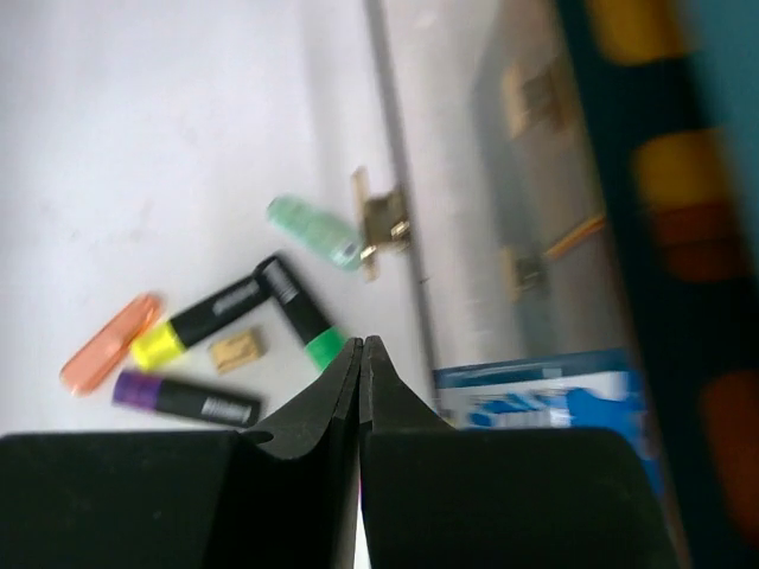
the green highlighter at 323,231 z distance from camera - 35.7 cm
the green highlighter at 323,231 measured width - 3.1 cm
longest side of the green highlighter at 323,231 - 8.4 cm
